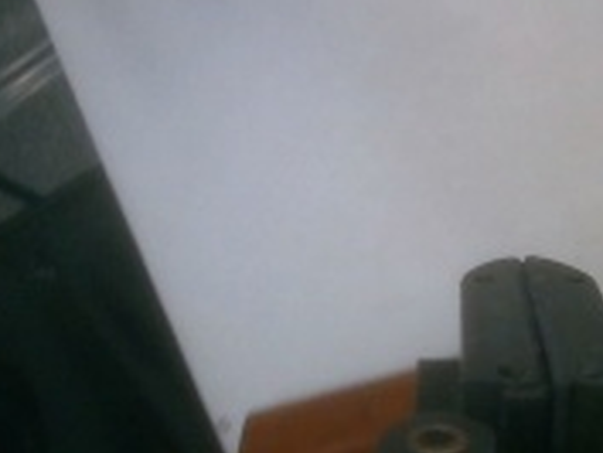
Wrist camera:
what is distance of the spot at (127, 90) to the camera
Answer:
21.4 centimeters.
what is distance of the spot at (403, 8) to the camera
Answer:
18.6 centimeters.
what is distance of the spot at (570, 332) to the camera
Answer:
8.0 centimeters.
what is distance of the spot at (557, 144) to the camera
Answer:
15.1 centimeters.
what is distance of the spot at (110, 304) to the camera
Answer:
26.3 centimeters.
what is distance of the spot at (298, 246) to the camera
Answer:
16.8 centimeters.
